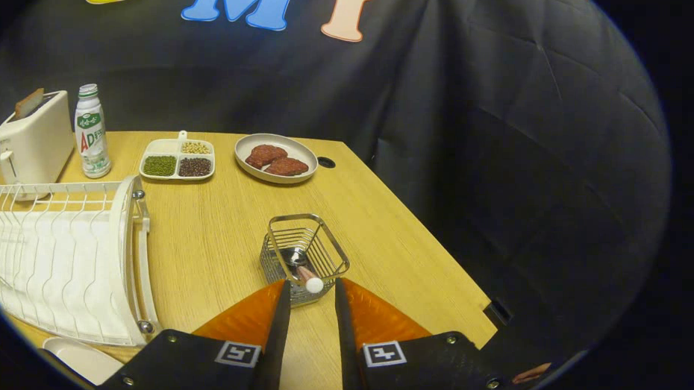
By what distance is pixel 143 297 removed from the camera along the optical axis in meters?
0.173

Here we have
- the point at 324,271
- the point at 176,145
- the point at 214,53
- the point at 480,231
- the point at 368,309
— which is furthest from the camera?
the point at 480,231

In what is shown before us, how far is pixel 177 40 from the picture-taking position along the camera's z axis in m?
0.413

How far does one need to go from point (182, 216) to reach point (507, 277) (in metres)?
0.966

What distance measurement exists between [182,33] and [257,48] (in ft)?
0.801

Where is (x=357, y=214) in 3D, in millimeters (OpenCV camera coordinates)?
(23, 45, 497)

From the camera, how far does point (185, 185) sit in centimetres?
37.5

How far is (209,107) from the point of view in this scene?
0.608m

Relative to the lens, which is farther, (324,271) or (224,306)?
(324,271)

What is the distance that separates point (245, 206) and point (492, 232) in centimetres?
78.9

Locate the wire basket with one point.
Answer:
[304, 256]

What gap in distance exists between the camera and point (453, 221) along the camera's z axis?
88.6 centimetres

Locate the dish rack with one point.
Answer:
(59, 260)

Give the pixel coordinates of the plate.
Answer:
(85,359)

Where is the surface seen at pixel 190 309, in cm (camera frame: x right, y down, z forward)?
(-17.5, 15.7, 21.1)

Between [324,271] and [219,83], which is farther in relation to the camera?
[219,83]

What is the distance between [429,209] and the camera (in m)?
0.977

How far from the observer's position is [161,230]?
28.0cm

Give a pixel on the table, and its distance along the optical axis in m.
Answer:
(222, 237), 0.322 m

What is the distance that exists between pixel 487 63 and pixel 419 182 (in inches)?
24.32

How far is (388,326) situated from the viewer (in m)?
0.093
